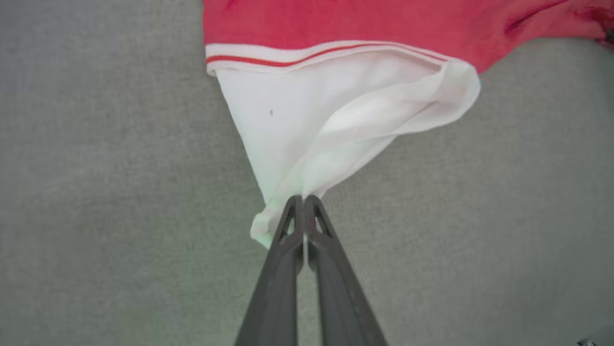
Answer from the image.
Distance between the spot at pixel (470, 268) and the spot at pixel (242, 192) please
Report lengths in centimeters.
The distance is about 16.7 centimeters.

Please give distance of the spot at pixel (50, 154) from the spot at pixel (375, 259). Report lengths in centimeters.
Around 23.2 centimeters.

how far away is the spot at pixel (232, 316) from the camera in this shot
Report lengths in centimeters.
That's 14.8 centimeters.

